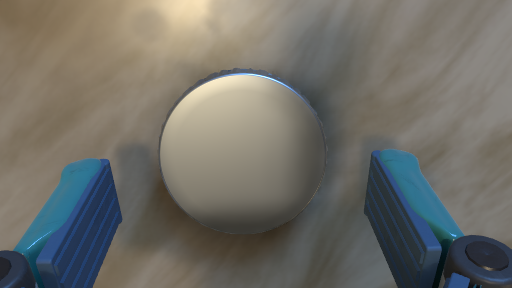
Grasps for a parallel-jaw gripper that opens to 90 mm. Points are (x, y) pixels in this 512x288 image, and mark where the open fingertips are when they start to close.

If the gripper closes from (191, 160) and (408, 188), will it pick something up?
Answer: No

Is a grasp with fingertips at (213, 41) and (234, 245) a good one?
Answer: Yes

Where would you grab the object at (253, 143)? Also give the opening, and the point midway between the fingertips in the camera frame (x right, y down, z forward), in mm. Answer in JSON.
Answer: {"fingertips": [[135, 145], [350, 152]], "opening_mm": 83, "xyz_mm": [-5, 2, 164]}

